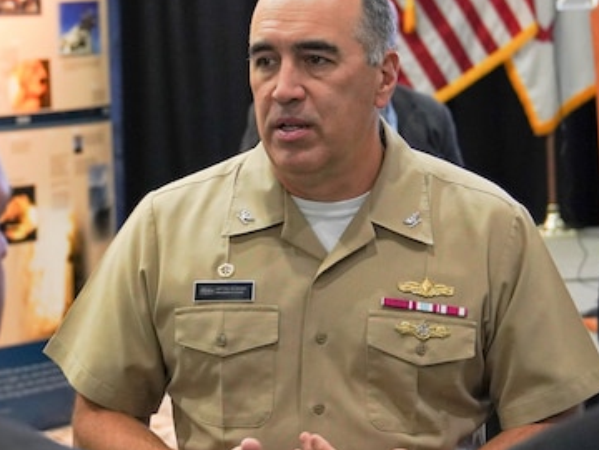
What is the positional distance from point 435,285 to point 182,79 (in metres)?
5.03

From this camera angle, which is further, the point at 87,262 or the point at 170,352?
the point at 87,262

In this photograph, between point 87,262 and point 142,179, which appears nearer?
point 87,262

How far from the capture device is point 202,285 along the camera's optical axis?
103 inches

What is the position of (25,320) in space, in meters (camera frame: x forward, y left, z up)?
(5.44, 0.97, -0.34)

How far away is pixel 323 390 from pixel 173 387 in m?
0.27

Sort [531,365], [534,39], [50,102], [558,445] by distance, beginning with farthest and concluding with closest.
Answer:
1. [534,39]
2. [50,102]
3. [531,365]
4. [558,445]

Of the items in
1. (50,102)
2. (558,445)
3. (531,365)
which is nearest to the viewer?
(558,445)

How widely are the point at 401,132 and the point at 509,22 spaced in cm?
298

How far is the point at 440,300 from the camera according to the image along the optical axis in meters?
2.56

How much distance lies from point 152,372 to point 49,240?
287cm

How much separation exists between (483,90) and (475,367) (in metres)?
5.30

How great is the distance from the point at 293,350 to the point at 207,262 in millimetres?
215

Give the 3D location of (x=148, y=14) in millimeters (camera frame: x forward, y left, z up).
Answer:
(7406, 727, 1016)

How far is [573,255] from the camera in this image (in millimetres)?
7078

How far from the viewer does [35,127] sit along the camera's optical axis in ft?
17.6

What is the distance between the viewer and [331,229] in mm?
2672

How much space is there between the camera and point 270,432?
253cm

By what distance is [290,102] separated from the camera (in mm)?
2701

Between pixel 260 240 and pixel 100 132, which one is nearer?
pixel 260 240

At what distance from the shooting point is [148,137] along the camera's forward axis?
294 inches

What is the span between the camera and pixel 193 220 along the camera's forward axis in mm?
2681

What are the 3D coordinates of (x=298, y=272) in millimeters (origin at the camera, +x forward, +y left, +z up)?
(2613, 1, -81)
